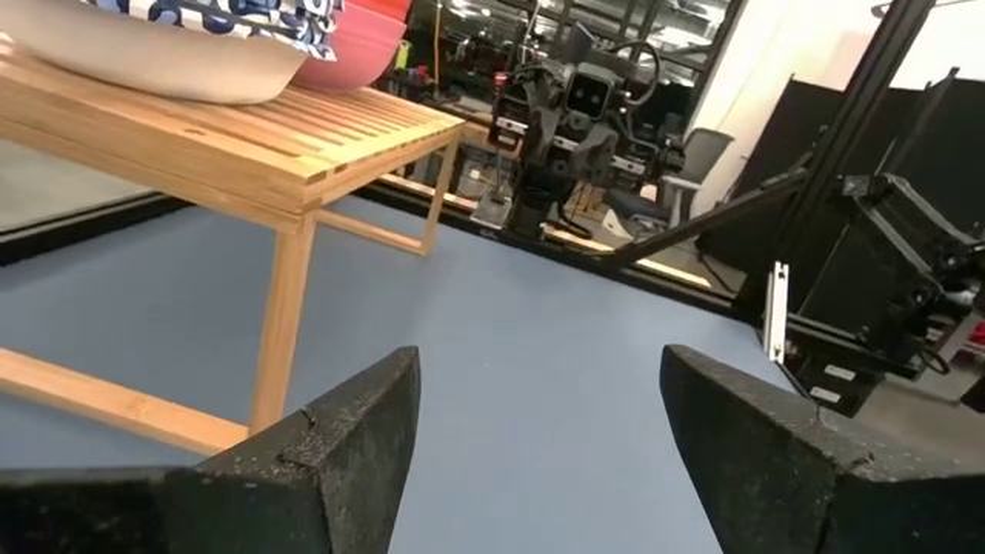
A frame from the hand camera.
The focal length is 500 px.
With the gripper as reference, the bowl @ (x=176, y=62) sits to the left.
The gripper-frame vertical offset from the gripper line to the bowl @ (x=176, y=62) comes out to 73mm up.
